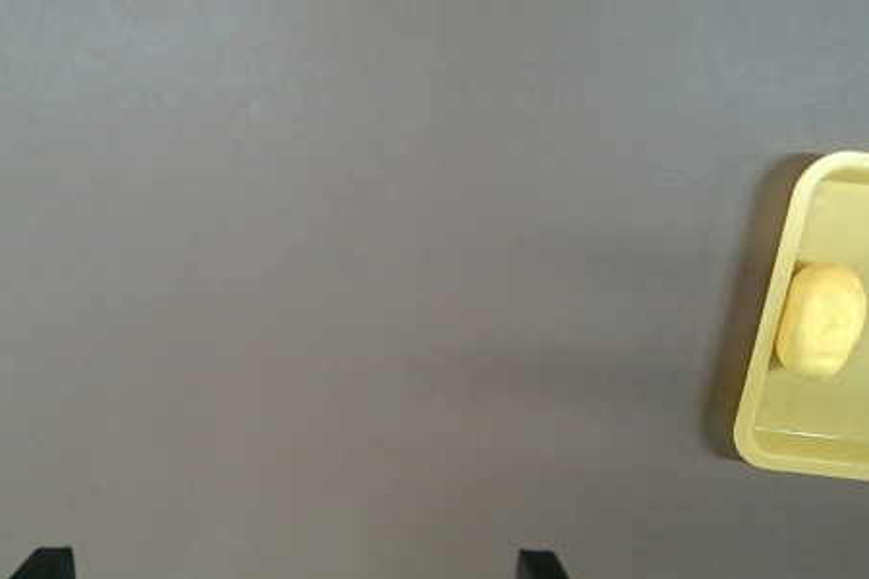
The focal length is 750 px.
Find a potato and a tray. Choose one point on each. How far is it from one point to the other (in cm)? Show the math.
Potato: pixel (821, 323), depth ≈ 58.5 cm
Tray: pixel (852, 446), depth ≈ 61.7 cm
Offset in the image plane ≈ 11.3 cm
Depth offset = 61.7 - 58.5 = 3.2 cm
Distance = sqrt(offset in the image plane^2 + depth offset^2) = sqrt(11.3^2 + 3.2^2) = 11.7 cm
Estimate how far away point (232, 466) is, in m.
0.665
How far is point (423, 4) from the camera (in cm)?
57.0
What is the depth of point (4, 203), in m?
0.622
